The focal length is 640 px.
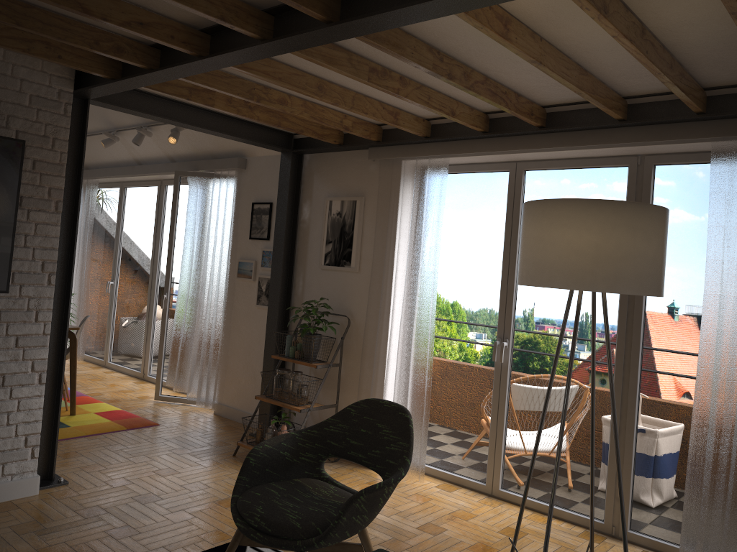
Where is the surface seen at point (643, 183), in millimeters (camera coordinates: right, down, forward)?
(1621, -385, 3756)

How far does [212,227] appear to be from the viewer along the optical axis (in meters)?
6.04

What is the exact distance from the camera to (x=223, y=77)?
3.58 meters

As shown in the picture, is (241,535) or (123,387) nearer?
(241,535)

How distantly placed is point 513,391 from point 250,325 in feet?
8.14

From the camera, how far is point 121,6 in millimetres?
2666

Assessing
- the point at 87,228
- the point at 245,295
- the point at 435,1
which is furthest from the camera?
the point at 87,228

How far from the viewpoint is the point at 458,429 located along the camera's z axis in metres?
4.46

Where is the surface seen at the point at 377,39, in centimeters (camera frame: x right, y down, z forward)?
(4, -86, 263)

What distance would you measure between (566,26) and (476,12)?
508 mm

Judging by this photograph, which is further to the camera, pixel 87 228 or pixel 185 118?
pixel 87 228

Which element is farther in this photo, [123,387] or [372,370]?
[123,387]

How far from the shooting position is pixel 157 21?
2.79 meters

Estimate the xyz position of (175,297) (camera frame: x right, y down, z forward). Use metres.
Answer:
(-1.87, 0.47, 6.19)

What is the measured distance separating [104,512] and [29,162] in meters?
1.98

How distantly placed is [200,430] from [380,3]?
13.3 feet

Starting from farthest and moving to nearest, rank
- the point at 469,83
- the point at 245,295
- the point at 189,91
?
1. the point at 245,295
2. the point at 189,91
3. the point at 469,83

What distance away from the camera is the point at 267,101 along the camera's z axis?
3829 mm

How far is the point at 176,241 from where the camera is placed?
20.4ft

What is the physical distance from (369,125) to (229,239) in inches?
78.2

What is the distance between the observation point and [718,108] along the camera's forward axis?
10.6 ft

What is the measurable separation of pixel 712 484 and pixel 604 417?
0.76 m

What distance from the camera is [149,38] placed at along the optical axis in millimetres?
2789
